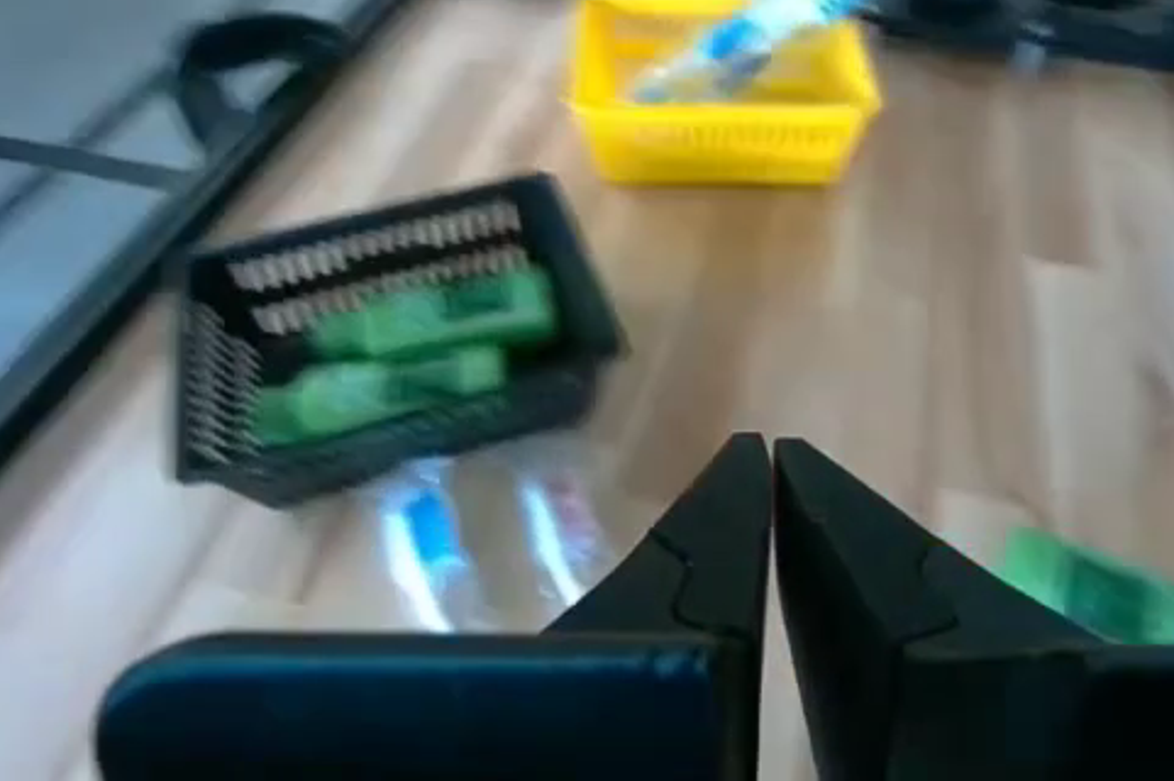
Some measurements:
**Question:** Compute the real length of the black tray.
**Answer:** Around 15.5 cm.

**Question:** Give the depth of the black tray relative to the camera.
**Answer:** Around 33.2 cm.

